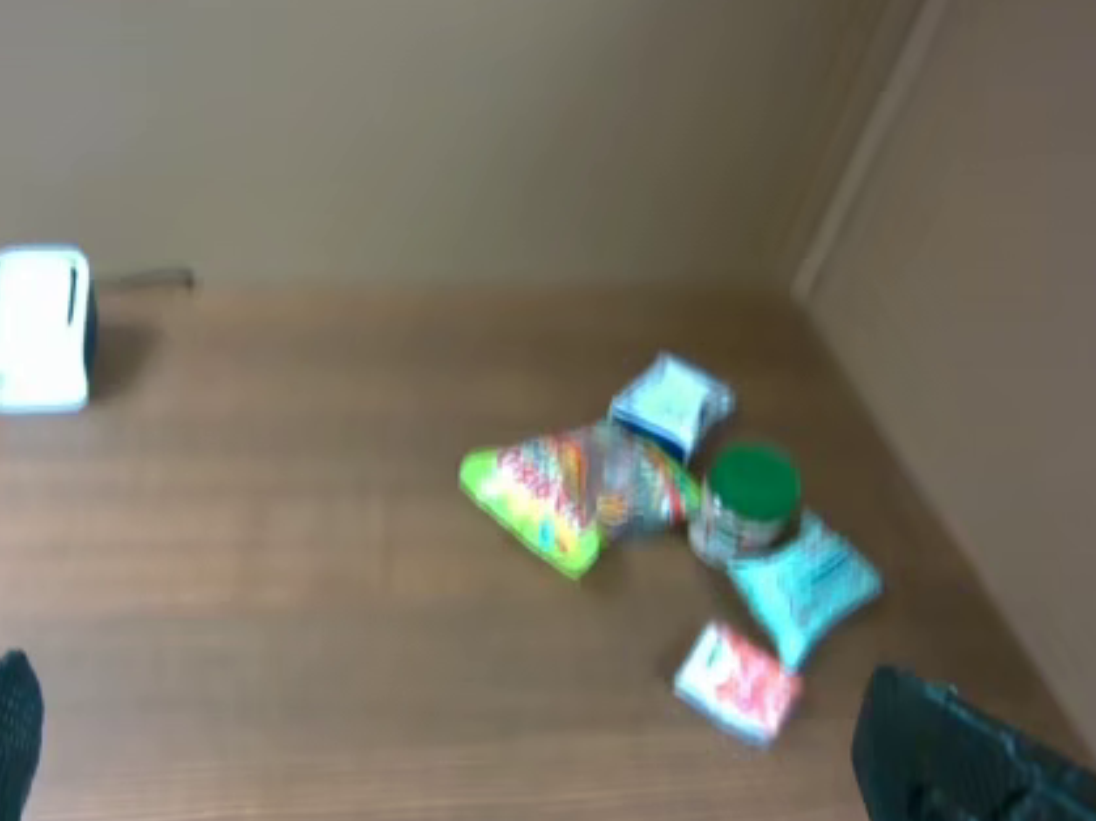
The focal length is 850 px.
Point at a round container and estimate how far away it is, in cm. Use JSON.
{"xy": [754, 487], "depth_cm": 65.1}
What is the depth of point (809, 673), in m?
0.629
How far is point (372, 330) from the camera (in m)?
0.866
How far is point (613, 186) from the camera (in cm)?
86.6
